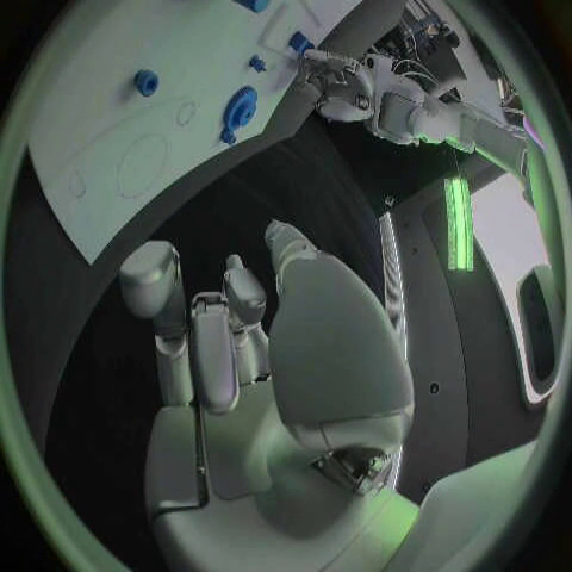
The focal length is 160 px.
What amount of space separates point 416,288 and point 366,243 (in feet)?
2.281

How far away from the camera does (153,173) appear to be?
13.1cm

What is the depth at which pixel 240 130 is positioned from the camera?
23.6cm

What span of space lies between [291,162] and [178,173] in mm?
1252

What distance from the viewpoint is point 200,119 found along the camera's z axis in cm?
13.9

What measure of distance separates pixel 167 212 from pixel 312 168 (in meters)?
1.481

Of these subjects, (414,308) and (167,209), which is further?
(414,308)

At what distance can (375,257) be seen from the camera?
69.36 inches

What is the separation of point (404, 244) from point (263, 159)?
1.887 m

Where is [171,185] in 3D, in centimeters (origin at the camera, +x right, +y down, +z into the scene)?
(-17.0, -12.4, 19.3)

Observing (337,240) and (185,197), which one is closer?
(185,197)

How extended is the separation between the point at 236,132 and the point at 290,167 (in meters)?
1.091

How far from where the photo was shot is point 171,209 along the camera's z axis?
0.765ft

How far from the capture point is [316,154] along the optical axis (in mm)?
1516

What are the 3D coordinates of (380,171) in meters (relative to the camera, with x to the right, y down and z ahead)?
(1.542, -1.440, 1.984)

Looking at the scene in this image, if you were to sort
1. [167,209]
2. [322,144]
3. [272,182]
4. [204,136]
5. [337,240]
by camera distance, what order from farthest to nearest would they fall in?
[322,144]
[337,240]
[272,182]
[167,209]
[204,136]

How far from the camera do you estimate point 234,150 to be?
0.300 meters

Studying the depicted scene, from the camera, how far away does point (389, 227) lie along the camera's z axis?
203.9 cm

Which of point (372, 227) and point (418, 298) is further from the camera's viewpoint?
point (372, 227)

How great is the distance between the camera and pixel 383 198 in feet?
6.871

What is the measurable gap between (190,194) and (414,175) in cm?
307.4

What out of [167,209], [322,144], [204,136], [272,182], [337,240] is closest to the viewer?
[204,136]

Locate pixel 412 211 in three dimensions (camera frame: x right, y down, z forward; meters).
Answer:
(1.924, -0.878, 1.799)
